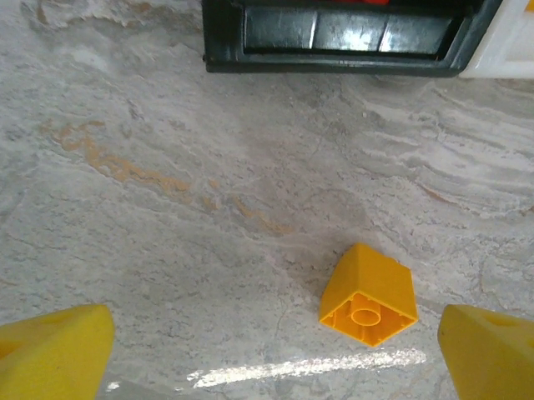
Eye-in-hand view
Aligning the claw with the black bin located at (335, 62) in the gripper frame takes 2.5 cm right and 6.5 cm up.
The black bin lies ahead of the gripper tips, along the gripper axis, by 8.1 cm.
